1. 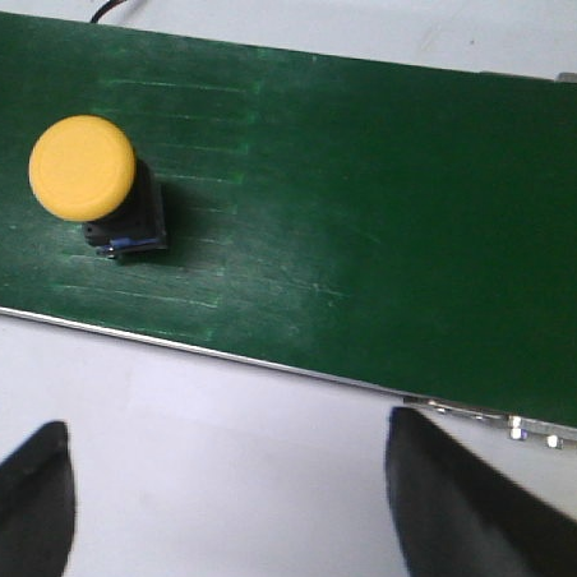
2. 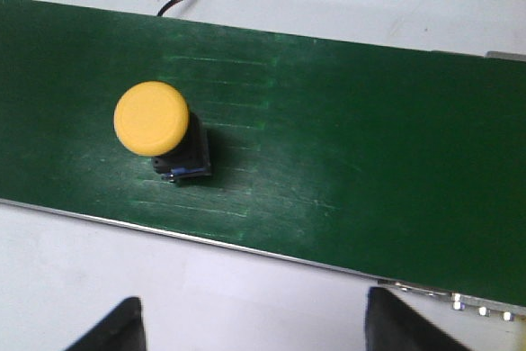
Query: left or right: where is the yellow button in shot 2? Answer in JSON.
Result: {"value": "left"}
